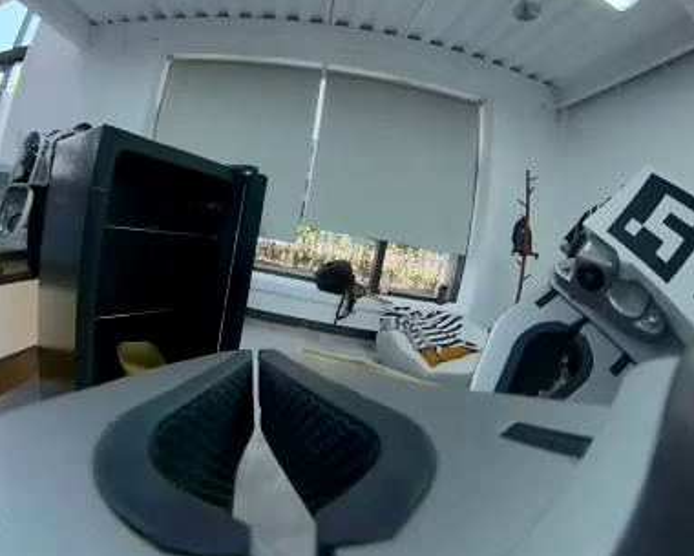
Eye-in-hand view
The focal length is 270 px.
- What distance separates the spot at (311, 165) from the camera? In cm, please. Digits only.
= 229.3
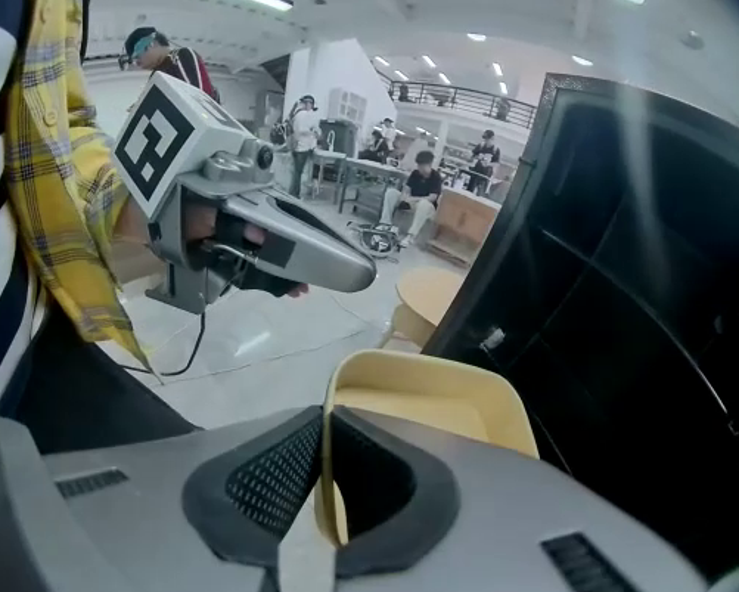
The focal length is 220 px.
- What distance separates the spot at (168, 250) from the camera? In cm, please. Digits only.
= 10.6
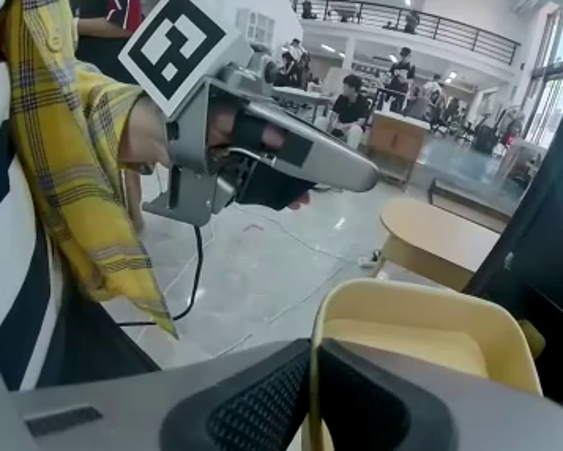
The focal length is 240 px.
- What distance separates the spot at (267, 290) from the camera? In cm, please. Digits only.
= 112.3
